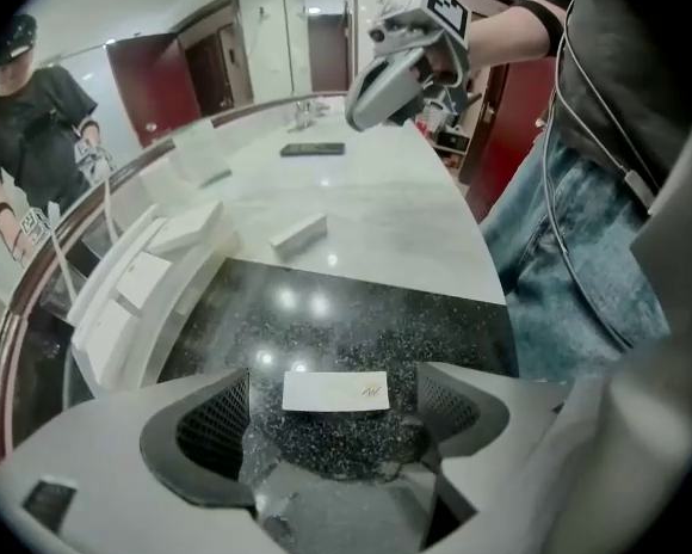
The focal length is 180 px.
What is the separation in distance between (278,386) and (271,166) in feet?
1.435

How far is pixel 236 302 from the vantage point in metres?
0.160

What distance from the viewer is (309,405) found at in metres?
0.101

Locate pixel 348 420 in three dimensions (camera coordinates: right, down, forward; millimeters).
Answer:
(4, 103, 109)

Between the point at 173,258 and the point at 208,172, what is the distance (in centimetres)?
30.0

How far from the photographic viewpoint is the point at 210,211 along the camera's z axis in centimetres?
15.8

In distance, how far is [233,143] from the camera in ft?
1.334

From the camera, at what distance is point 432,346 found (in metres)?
0.143

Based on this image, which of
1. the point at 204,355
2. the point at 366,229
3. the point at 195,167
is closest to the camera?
the point at 204,355

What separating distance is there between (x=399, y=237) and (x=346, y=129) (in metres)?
0.664

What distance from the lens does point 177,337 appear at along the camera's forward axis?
0.131m

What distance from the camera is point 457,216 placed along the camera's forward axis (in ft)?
0.841

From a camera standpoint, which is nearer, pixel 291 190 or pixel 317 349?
pixel 317 349

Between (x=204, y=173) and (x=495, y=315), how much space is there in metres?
0.559

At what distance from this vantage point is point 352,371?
130mm

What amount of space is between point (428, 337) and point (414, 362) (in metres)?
0.027

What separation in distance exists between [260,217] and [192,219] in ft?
0.329

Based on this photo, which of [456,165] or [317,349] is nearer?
[317,349]

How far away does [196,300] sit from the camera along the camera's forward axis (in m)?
0.150

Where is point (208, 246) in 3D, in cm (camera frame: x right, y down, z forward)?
(-13.1, -3.0, 14.4)

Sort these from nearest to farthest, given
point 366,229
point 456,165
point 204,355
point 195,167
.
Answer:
point 204,355 → point 366,229 → point 195,167 → point 456,165

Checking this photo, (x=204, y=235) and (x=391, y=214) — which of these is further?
(x=391, y=214)

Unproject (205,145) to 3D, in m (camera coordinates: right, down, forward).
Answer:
(-0.300, -0.291, 0.273)
